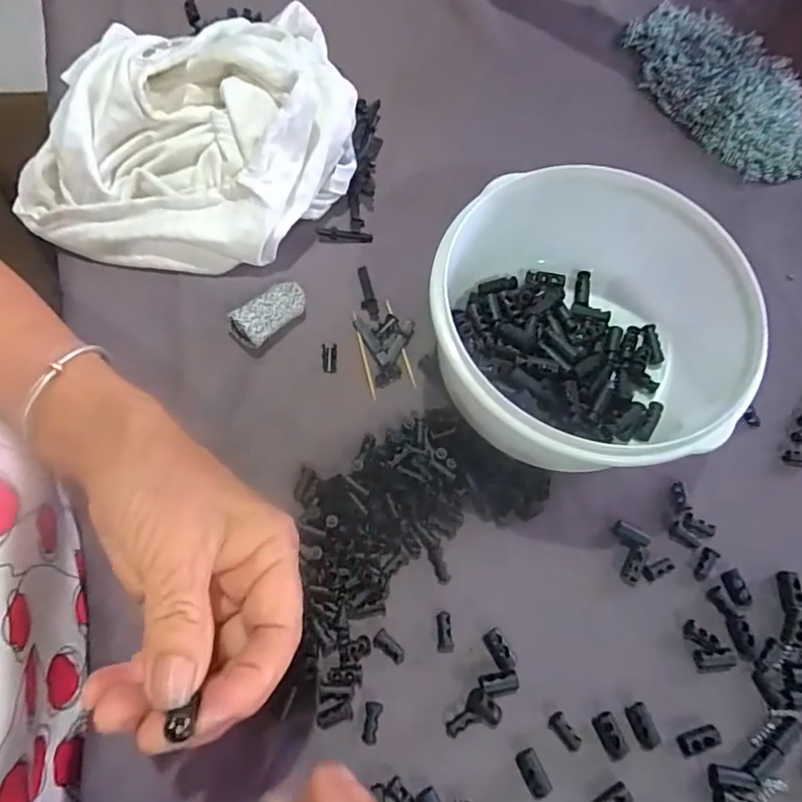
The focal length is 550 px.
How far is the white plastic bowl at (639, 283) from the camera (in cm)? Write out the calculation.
Edge pixels: (430, 317), (767, 317)
Physical span ~ 18.4 cm
Span in the image = 767 - 430 = 337 px
Depth = focal length * physical span / span in the image = 550 * 18.4 / 337 = 30.0 cm
